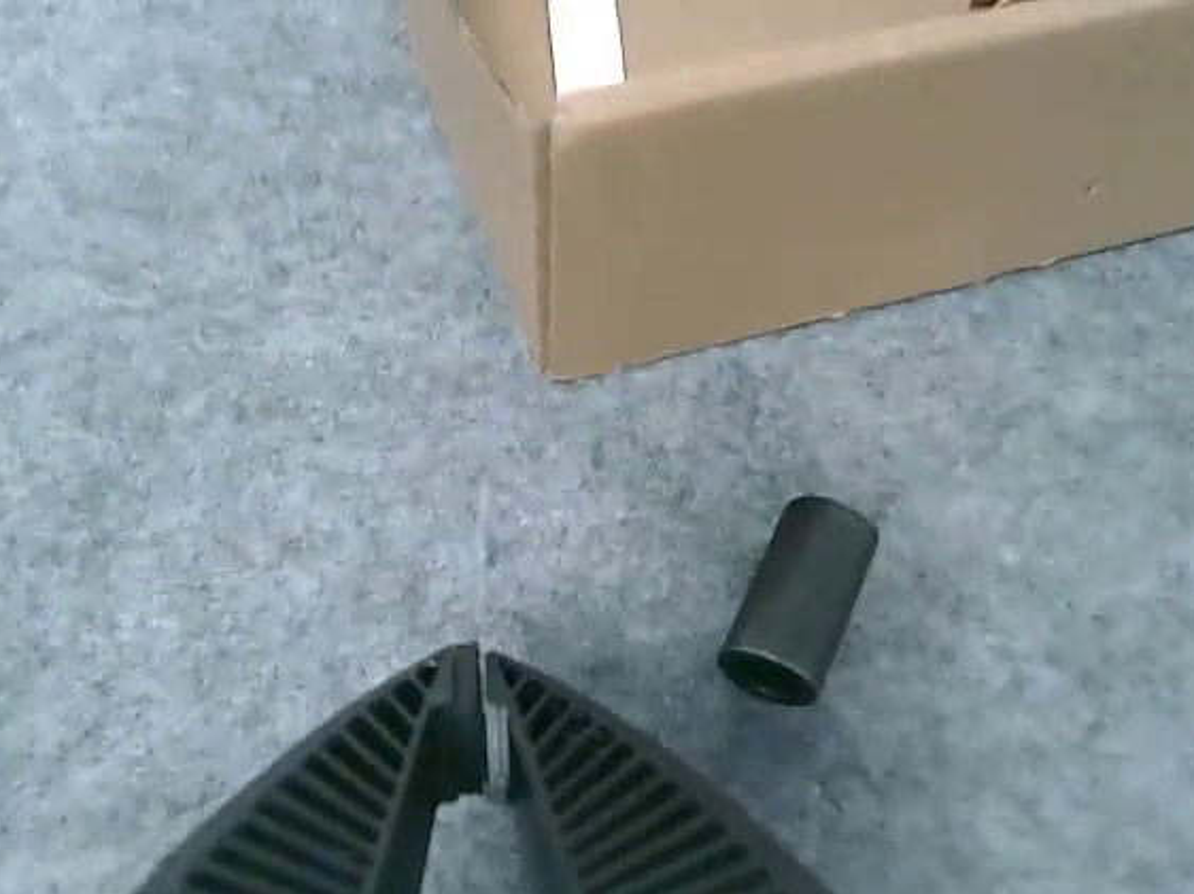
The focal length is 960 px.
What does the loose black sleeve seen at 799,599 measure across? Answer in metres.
0.018 m.
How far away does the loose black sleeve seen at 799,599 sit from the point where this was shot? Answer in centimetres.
16.4 cm.
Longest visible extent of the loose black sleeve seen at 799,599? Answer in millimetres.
38 mm.
